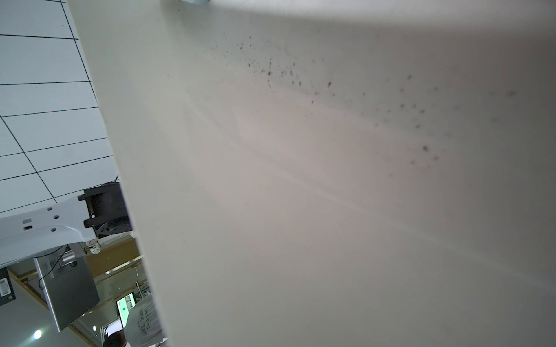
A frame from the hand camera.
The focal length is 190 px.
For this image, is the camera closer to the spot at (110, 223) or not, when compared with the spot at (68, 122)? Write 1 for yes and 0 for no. 1
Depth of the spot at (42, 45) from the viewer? 41.2cm
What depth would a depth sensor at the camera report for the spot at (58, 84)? 45.2cm
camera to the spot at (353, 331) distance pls 3.5cm
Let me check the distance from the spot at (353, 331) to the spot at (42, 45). 68.7cm
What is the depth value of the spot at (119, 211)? 33.0cm
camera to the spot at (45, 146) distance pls 48.7cm
